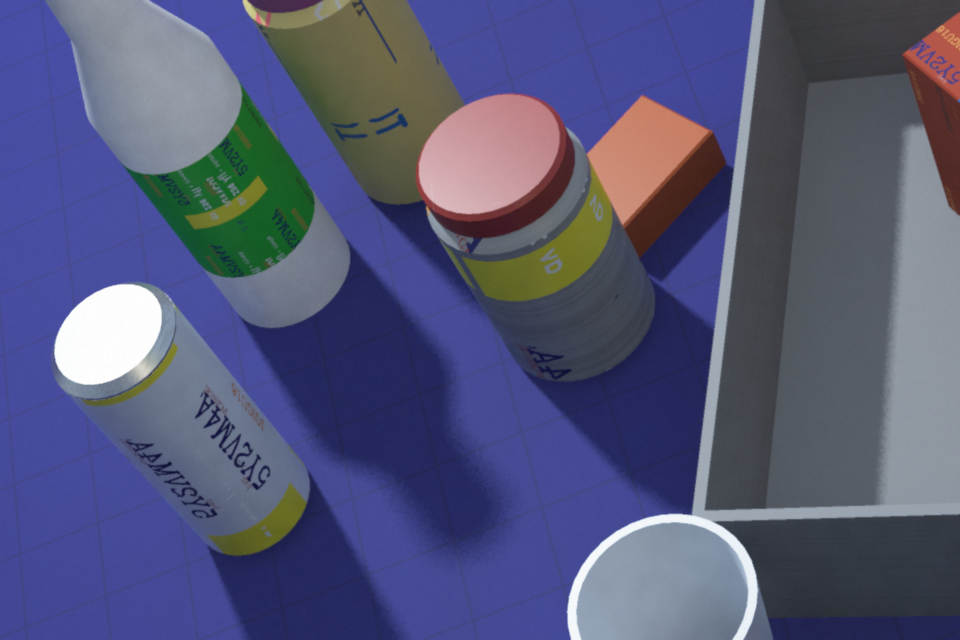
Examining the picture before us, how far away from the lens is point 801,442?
2.787ft

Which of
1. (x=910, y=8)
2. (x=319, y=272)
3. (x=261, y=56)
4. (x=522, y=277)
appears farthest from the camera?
(x=261, y=56)

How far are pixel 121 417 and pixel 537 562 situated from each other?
0.568 ft

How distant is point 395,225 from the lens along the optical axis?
3.258ft

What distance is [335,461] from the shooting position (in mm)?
929

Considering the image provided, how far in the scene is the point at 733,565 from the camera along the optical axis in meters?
0.753

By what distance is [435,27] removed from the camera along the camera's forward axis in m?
1.057

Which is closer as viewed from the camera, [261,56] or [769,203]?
[769,203]

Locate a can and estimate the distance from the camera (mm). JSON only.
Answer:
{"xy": [180, 418], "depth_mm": 837}

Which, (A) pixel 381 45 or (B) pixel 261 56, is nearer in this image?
(A) pixel 381 45

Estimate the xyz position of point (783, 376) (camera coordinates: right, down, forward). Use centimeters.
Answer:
(12.1, 2.2, 87.0)

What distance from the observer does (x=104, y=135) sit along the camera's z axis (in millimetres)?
886

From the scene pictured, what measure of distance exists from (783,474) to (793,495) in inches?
0.42

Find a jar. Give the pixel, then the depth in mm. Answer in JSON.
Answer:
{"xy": [535, 237], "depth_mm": 828}

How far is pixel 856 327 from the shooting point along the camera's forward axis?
0.871m

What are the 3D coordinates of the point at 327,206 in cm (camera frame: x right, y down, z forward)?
(-7.1, -5.3, 101.5)

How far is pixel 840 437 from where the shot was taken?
33.25 inches

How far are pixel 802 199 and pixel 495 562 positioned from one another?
0.659 feet

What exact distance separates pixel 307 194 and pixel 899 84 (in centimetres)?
26.0
